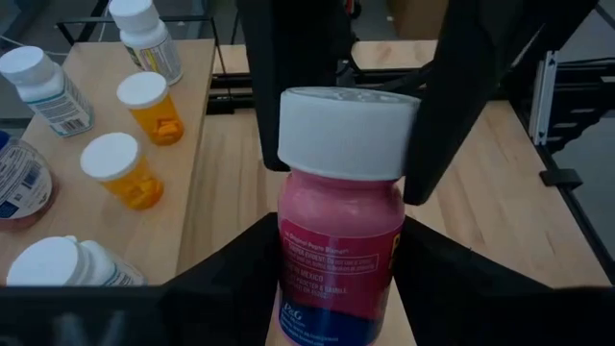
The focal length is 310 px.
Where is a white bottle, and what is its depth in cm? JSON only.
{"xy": [144, 33], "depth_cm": 33.0}
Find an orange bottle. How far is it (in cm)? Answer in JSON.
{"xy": [144, 96], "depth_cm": 28.8}
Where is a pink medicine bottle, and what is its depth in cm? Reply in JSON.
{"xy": [344, 125], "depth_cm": 7.3}
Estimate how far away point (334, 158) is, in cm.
7.6
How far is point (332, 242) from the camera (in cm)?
8.0
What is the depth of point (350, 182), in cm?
7.9
